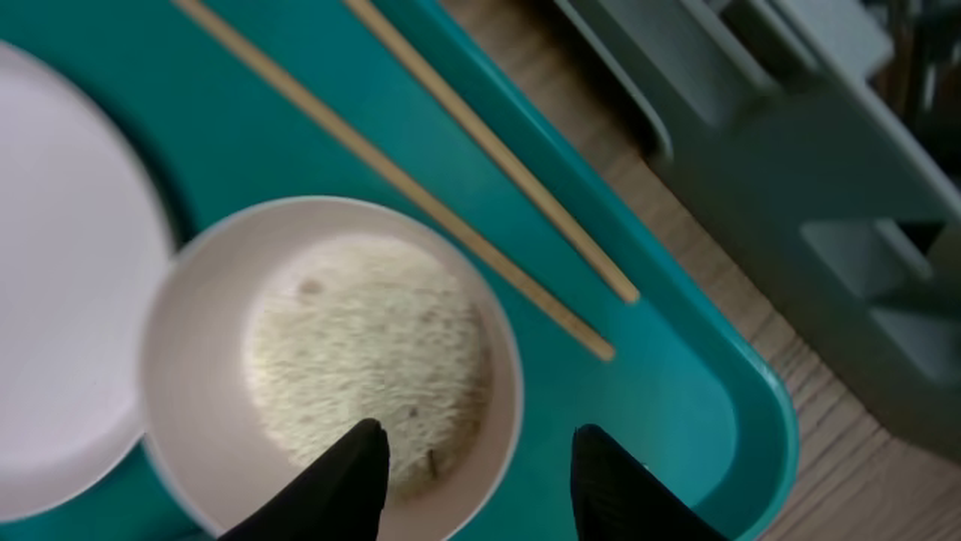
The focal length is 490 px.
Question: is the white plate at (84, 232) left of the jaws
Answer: yes

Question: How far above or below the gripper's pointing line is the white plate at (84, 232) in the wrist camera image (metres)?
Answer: up: 0.004

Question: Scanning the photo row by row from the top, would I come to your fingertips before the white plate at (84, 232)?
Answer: no

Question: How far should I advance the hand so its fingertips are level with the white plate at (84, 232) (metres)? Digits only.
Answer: 0.104

